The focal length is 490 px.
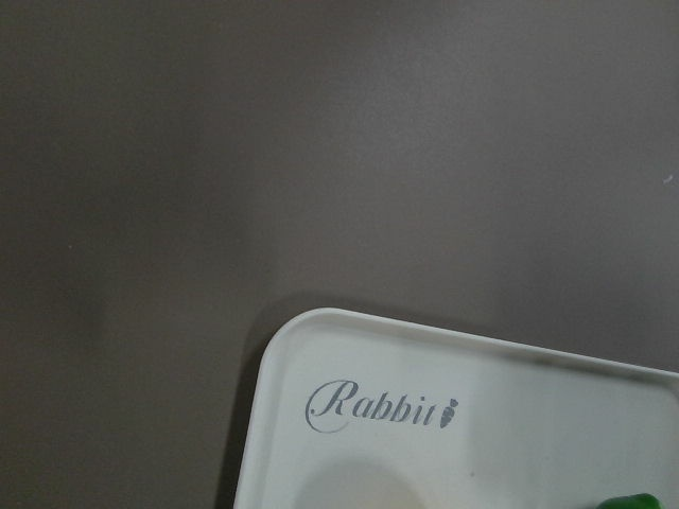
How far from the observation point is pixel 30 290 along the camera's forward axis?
219mm

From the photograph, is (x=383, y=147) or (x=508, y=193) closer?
(x=383, y=147)

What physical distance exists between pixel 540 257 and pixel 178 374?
224mm

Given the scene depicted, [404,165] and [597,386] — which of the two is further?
[597,386]

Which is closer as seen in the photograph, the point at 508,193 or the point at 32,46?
the point at 32,46

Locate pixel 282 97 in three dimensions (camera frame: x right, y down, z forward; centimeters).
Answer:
(-3.1, -8.6, 26.5)

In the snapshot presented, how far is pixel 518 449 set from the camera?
291mm

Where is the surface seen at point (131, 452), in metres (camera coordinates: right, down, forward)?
(-0.096, 0.090, 0.226)

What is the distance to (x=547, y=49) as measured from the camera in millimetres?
328

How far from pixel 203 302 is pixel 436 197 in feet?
0.475

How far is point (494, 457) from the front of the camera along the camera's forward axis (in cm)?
28.5

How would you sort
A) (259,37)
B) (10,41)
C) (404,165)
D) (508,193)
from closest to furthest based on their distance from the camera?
1. (10,41)
2. (259,37)
3. (404,165)
4. (508,193)

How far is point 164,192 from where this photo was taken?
0.241m

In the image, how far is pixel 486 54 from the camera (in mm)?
311

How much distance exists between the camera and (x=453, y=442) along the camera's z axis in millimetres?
278

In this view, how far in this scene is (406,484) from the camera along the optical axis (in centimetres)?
26.6

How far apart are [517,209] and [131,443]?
0.250m

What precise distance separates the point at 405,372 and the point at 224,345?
100 mm

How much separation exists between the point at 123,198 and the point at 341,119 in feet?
0.398

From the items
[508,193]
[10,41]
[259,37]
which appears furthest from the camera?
[508,193]

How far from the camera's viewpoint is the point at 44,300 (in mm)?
221

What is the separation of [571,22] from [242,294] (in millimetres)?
288

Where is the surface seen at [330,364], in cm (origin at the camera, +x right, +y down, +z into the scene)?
(-0.5, 5.6, 25.9)
